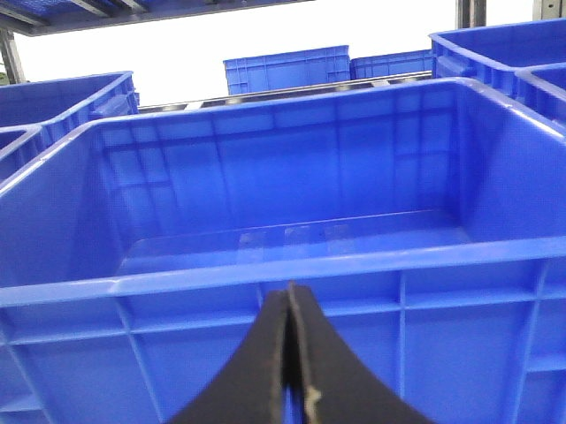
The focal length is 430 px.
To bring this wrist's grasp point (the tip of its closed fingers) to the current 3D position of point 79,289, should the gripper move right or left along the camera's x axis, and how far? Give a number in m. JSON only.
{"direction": "left", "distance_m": 0.102}

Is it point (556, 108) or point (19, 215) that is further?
point (556, 108)

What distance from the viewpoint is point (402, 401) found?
0.066m

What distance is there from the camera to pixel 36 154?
481 mm

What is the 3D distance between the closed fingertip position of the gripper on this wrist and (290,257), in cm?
38.0

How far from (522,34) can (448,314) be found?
73.8 cm

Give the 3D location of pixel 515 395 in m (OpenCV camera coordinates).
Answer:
(0.130, 0.107, 0.243)

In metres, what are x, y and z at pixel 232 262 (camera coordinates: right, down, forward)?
(-0.056, 0.070, 0.501)

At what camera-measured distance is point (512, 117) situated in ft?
1.199

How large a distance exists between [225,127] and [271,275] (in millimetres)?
317

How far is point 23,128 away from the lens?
0.508 meters

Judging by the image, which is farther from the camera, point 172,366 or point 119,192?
point 119,192

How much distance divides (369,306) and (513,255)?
6.9 cm

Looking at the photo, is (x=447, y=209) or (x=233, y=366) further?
(x=447, y=209)

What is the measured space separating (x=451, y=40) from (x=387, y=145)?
39.7 cm

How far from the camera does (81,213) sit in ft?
1.464

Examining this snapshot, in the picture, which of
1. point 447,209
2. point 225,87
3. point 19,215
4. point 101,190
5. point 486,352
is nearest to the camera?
point 486,352

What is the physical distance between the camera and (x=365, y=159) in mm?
511

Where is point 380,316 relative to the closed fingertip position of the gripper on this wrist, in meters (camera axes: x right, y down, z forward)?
(0.048, 0.026, 0.105)

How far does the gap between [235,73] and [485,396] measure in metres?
1.416

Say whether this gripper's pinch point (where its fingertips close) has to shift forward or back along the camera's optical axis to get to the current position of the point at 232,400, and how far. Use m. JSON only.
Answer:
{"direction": "back", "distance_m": 0.049}

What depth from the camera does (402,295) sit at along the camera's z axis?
21.3cm

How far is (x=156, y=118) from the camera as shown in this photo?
0.492 metres

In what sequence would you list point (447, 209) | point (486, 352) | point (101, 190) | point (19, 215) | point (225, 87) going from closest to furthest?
point (486, 352) < point (19, 215) < point (101, 190) < point (447, 209) < point (225, 87)

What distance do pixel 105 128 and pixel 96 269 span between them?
0.159 m

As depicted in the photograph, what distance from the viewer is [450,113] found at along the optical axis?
1.593 ft

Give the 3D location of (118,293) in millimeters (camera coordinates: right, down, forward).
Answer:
(-78, 44, 212)
